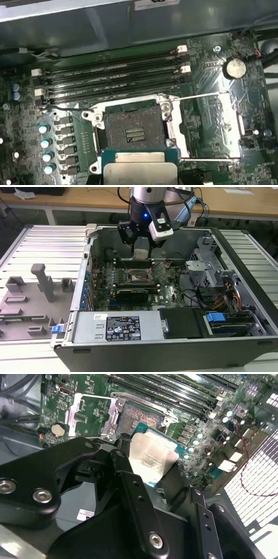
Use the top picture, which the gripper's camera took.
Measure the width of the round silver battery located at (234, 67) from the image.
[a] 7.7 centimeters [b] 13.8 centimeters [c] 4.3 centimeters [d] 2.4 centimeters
d
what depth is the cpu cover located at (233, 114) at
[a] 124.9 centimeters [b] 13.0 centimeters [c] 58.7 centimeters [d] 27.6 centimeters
d
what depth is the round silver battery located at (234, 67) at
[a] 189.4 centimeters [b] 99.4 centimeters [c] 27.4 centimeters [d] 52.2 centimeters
c
